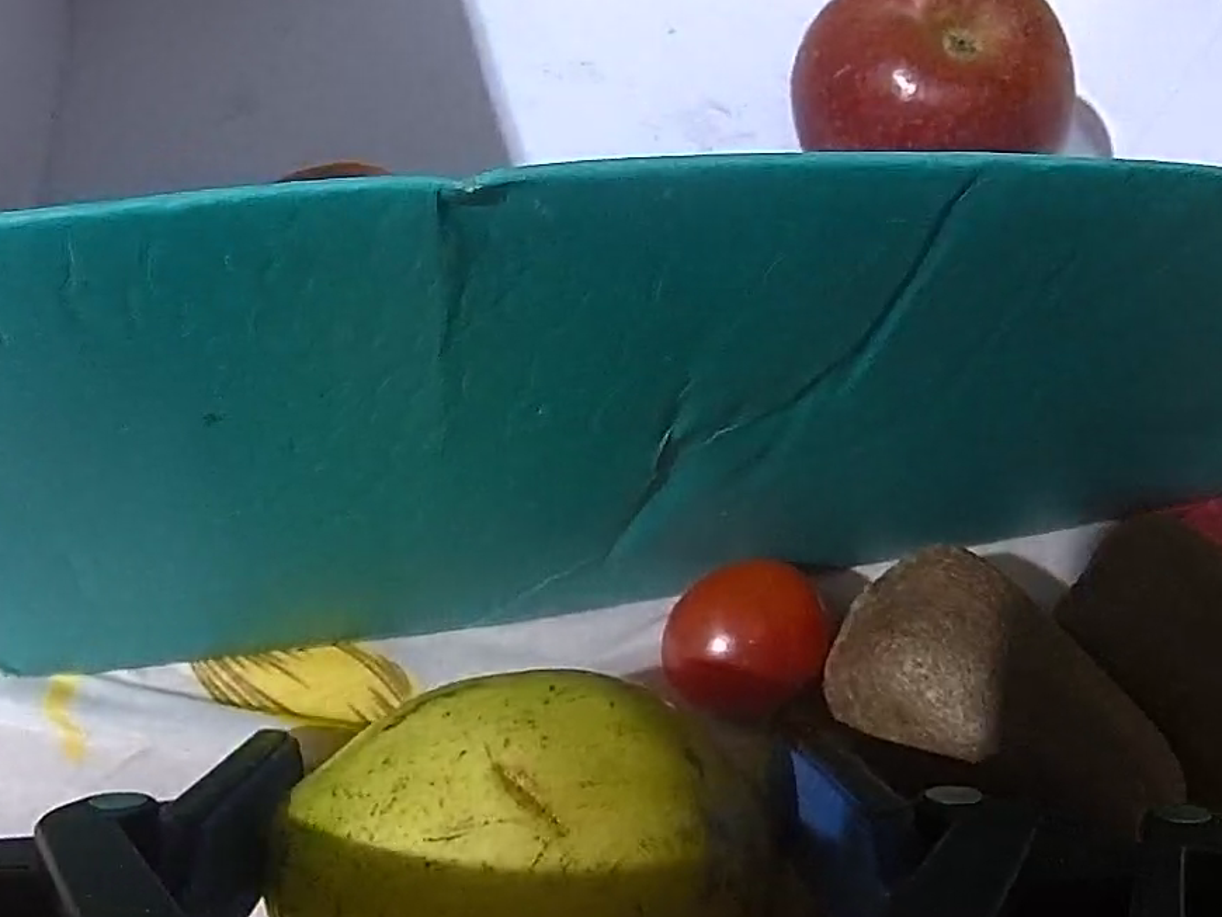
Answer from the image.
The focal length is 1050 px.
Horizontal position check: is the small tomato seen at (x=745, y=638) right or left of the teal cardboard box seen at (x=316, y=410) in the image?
right
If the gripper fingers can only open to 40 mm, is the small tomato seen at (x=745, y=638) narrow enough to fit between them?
yes
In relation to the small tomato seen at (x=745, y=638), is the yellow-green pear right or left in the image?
left
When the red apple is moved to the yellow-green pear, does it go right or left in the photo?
left
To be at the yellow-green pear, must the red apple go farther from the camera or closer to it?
closer
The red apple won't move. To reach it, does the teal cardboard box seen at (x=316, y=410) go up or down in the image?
up
